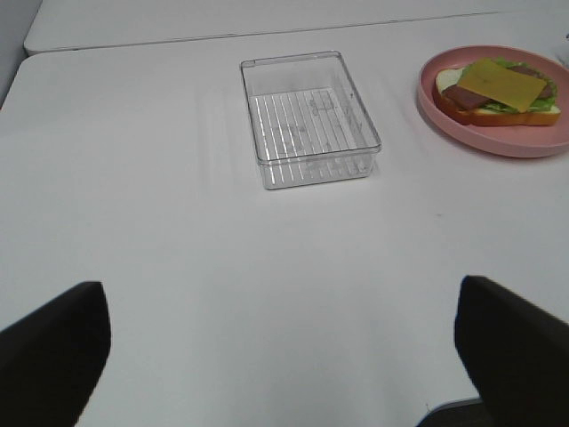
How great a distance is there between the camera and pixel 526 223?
452 mm

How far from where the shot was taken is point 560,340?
8.5cm

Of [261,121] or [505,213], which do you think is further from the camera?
[261,121]

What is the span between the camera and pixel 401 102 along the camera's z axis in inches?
23.05

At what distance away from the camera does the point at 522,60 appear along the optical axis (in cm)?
60.5

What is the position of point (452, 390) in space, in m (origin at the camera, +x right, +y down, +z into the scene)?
(0.132, 0.154, 0.345)

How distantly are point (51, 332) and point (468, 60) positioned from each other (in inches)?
25.43

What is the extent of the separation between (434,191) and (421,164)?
43mm

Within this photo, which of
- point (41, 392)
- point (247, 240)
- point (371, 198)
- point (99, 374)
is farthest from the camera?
point (371, 198)

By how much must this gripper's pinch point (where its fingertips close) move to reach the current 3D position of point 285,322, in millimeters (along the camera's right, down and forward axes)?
(3, 80, 262)

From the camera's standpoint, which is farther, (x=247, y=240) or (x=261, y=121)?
(x=261, y=121)

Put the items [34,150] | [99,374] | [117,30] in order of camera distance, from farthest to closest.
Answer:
[117,30] → [34,150] → [99,374]

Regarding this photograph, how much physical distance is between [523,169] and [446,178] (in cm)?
8.9

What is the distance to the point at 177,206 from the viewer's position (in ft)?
1.548

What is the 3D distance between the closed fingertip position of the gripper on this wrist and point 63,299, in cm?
5.4

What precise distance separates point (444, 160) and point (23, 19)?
665 mm

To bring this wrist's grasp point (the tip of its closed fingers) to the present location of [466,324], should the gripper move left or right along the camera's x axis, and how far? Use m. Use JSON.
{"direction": "right", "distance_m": 0.048}

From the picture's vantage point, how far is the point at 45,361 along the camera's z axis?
0.297ft

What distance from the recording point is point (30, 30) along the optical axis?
2.347 ft

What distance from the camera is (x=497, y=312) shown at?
0.334ft

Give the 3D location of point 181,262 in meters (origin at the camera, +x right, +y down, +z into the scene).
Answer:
(-0.097, 0.067, 0.425)

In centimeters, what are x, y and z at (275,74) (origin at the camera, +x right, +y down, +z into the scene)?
(-1.0, -15.9, 58.3)

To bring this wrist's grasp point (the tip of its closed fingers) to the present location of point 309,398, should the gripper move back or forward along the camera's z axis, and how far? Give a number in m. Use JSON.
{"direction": "forward", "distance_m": 0.221}

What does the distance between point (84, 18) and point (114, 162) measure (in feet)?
1.194

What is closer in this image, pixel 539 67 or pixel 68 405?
pixel 68 405

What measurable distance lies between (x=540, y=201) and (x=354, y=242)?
21.0 cm

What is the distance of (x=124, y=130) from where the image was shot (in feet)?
1.817
